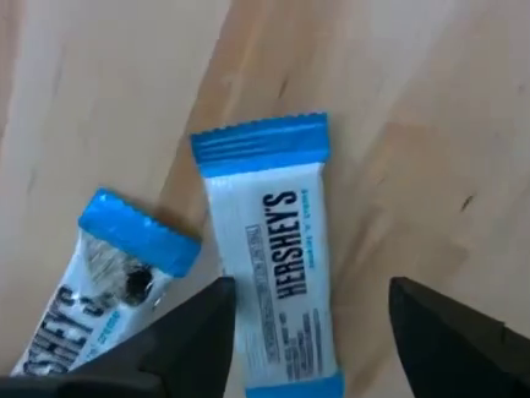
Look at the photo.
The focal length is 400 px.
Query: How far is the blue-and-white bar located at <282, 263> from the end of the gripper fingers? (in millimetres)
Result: 12 millimetres
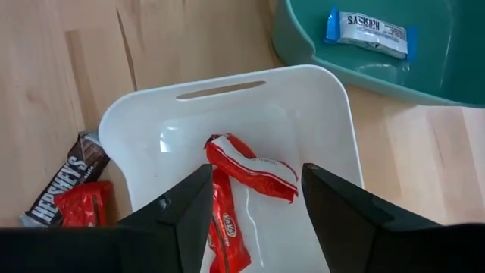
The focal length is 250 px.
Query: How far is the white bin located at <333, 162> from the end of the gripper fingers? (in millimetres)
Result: 77 millimetres
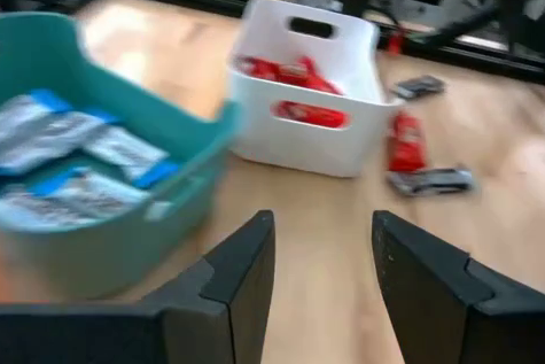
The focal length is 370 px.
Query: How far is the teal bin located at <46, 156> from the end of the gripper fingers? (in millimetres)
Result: 227 millimetres
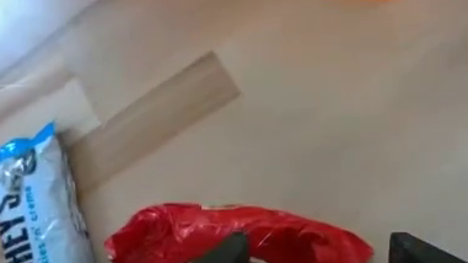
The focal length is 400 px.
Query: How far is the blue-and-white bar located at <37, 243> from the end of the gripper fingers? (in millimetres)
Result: 101 millimetres
